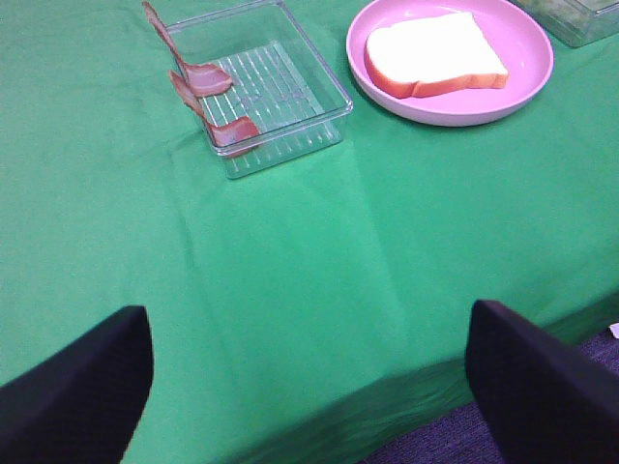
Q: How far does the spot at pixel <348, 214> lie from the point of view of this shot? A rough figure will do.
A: 17 in
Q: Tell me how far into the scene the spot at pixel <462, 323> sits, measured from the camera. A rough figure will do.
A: 14 in
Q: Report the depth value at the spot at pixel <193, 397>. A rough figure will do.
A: 13 in
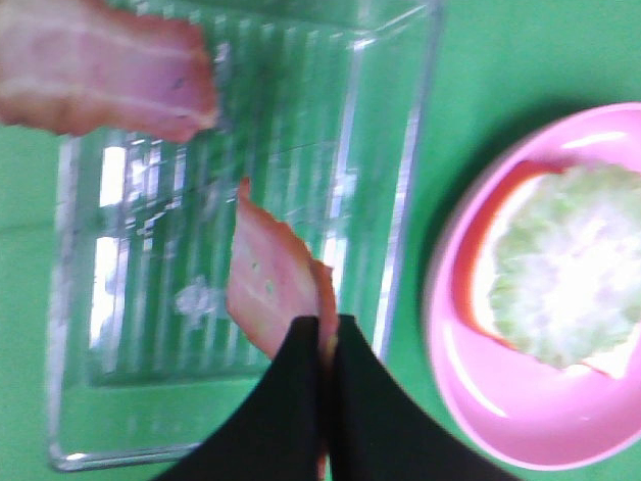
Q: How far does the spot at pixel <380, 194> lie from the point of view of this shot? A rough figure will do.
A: 10 in
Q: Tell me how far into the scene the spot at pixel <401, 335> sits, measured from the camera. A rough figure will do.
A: 11 in
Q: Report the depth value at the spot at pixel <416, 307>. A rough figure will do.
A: 11 in
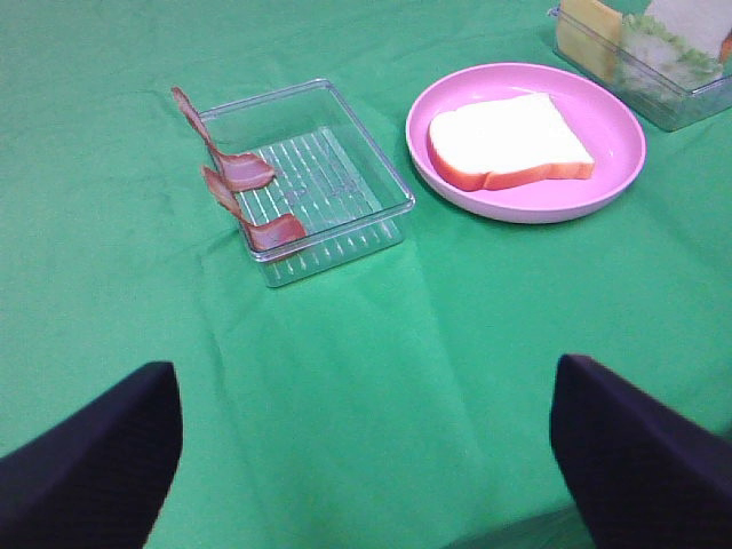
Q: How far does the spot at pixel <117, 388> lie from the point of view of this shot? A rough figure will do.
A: 4 in
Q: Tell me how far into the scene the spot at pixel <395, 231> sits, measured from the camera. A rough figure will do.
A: 18 in
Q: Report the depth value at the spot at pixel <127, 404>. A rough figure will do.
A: 4 in
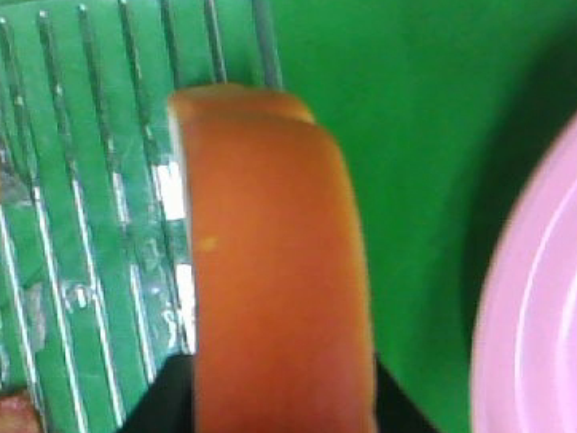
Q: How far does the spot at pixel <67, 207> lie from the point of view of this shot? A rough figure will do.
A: 8 in
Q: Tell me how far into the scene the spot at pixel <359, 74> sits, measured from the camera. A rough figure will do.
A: 8 in
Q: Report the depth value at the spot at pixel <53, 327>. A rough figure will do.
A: 9 in
